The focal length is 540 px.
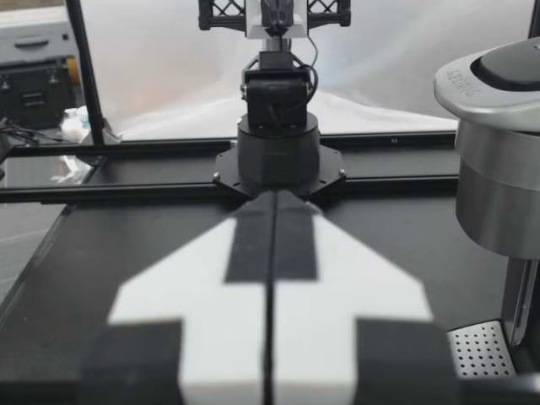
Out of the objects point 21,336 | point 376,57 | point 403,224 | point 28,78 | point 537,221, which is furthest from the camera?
point 28,78

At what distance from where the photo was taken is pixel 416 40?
933mm

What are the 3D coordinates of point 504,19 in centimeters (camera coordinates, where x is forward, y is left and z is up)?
(87.0, -38.4, 30.9)

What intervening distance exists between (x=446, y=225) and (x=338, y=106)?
389 mm

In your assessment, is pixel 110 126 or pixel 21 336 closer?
pixel 21 336

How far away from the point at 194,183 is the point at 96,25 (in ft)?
1.063

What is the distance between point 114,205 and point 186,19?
349 mm

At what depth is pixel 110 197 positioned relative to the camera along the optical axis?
814 mm

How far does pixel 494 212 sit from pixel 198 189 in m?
0.540

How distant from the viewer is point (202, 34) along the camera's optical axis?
36.59 inches

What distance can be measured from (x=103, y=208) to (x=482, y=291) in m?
0.525

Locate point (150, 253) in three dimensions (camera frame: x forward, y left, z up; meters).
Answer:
(0.680, 0.148, -0.055)

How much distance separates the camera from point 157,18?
90.4 centimetres

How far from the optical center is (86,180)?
0.879 m

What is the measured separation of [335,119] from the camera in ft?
3.323

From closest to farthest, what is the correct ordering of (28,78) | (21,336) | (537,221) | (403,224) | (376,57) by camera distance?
(537,221)
(21,336)
(403,224)
(376,57)
(28,78)

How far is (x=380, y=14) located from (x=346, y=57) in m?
0.097

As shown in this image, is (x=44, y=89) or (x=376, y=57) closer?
(x=376, y=57)

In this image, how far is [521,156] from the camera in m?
0.297

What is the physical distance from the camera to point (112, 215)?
0.770 metres

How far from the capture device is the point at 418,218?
2.408ft

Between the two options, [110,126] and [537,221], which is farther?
[110,126]

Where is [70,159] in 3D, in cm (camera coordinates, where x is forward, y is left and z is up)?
(96.9, 35.6, 9.2)
